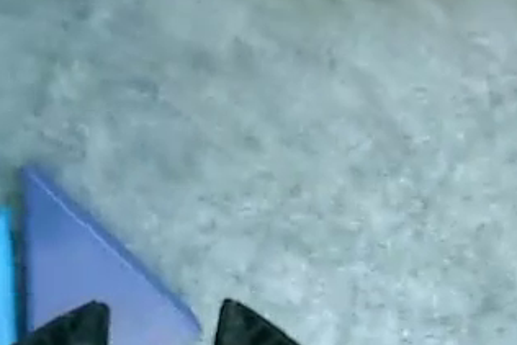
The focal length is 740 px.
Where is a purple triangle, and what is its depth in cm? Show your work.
Pixel: (79, 265)
Edge pixels: (35, 328), (120, 243)
Size in pixels = √((120 - 35)² + (328 - 243)²) = 120 px
Real size ≈ 2.3 cm
Depth = focal length · real size / size in pixels = 740 · 2.3 / 120 = 14.2 cm
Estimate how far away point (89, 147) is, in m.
0.144
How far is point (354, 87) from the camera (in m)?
0.150
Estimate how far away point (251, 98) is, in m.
0.147
